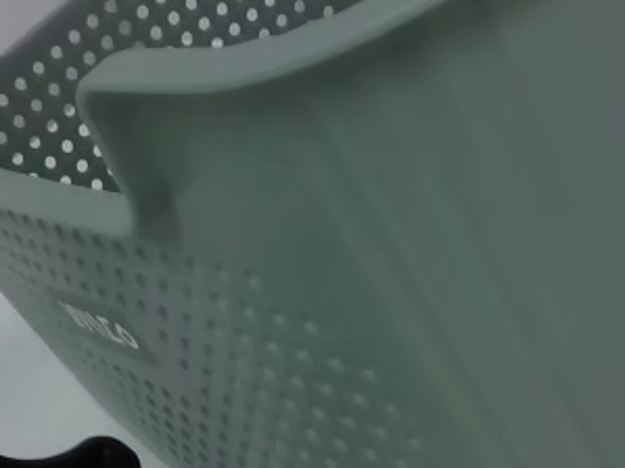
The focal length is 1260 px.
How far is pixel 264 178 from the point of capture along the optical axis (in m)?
0.209

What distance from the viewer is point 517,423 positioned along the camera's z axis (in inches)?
8.83

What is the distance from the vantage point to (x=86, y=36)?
515 mm

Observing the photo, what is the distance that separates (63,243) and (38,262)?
0.040m

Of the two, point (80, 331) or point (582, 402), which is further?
point (80, 331)

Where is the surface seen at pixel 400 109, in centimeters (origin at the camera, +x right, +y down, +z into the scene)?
(1.3, -1.8, 18.4)

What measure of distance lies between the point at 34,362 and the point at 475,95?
1.418ft

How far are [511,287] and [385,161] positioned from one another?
3.1cm

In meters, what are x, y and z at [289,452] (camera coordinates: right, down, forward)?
(-0.006, 0.053, 0.305)

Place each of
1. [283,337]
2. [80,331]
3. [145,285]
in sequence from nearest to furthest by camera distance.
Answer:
[283,337] → [145,285] → [80,331]

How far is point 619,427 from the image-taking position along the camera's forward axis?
223 millimetres

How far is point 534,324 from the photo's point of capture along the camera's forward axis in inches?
8.20

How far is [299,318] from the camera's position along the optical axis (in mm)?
244

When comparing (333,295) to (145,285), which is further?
(145,285)

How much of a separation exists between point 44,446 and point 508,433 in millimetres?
332

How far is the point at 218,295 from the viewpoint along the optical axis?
26.3 cm

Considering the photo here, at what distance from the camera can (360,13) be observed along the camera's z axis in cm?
17.7

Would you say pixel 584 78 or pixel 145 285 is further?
pixel 145 285

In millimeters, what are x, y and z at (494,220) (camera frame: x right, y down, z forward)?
(28, -2, 196)

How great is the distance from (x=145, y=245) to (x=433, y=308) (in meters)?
0.079

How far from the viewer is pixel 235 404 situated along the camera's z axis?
0.308 m

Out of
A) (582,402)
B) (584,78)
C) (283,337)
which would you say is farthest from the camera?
(283,337)

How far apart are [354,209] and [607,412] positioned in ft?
0.196
